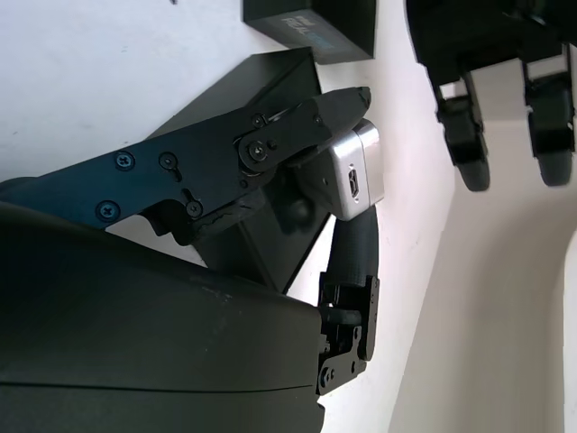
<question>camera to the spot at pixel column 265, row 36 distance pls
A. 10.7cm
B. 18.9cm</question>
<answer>B</answer>
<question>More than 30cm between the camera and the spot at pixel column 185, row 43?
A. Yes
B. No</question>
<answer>B</answer>
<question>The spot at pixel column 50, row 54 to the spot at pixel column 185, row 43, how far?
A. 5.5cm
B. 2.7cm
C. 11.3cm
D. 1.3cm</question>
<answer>A</answer>
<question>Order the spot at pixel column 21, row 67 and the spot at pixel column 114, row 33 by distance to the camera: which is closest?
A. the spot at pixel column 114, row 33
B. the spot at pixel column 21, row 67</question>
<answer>B</answer>
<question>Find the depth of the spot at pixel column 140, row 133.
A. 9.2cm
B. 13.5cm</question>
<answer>B</answer>
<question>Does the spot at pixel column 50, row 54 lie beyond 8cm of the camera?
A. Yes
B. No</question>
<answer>A</answer>
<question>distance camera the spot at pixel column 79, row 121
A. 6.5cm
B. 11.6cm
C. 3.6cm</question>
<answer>B</answer>
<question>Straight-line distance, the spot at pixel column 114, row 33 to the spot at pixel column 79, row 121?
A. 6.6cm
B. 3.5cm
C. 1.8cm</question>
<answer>B</answer>
